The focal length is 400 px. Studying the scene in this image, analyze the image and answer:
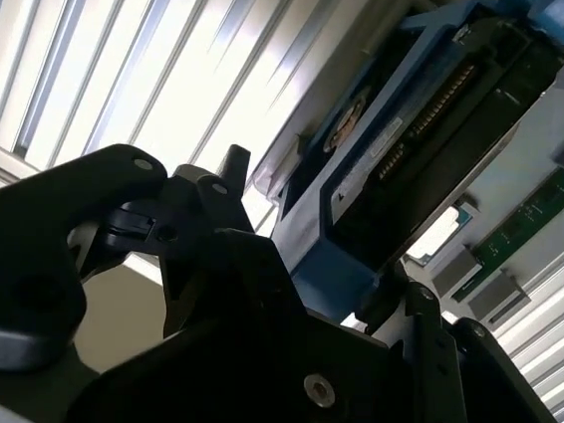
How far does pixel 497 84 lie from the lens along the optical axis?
94 millimetres

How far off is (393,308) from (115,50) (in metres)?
0.219

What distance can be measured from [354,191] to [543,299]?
0.841 feet

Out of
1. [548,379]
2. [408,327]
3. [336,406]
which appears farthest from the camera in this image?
[548,379]

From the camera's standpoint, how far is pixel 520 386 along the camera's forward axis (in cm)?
9.3

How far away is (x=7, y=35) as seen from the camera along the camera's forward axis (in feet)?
0.782

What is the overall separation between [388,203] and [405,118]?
0.025m

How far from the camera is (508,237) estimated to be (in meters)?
0.245

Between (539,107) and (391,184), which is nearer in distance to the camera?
(391,184)

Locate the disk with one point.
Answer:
(401, 141)

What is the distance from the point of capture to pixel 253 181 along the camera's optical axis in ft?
0.859

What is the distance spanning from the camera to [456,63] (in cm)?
10.1

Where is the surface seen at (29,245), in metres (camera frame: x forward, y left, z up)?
(0.068, 0.044, -0.006)

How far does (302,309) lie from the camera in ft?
0.263

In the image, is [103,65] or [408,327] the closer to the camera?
[408,327]

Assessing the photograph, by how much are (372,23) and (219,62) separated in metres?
0.090

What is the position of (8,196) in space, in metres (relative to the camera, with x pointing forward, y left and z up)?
(0.075, 0.052, 0.003)

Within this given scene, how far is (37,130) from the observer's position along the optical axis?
0.862 feet
